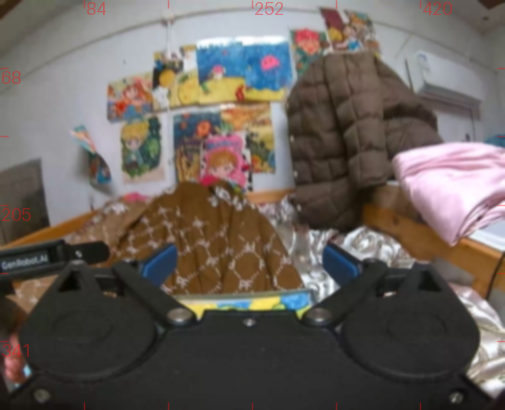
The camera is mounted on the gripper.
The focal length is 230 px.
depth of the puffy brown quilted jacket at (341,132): 0.670 meters
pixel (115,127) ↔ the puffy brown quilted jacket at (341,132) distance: 1.097 meters
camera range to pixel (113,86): 1.011 meters
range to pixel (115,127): 1.042 meters
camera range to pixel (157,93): 1.055 meters
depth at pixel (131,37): 0.986 meters
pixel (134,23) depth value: 0.972 meters
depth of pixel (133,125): 1.057 meters
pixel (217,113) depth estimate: 1.109 meters
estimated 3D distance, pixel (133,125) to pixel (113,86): 0.294 meters
